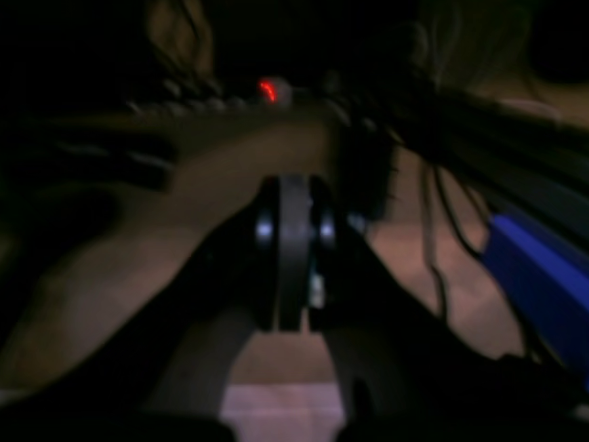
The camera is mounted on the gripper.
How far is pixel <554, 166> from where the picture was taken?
9.9 in.

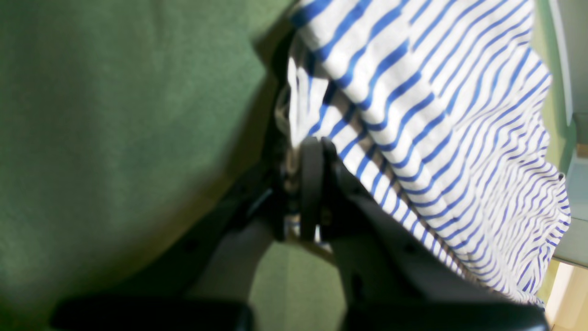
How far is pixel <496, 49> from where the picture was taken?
8.7 in.

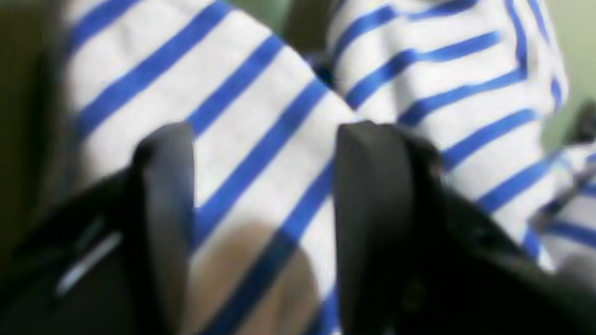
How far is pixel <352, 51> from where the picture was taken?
6.9 in.

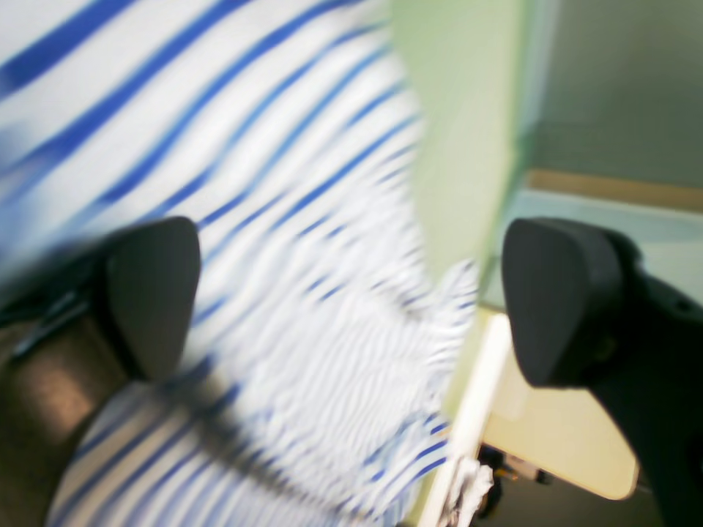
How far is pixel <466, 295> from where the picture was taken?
20.2 in.

